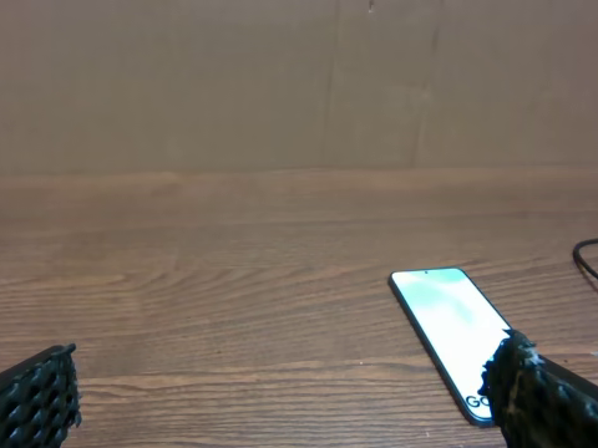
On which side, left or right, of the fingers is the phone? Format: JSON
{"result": "right"}
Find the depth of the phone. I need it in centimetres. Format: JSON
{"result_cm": 32.9}
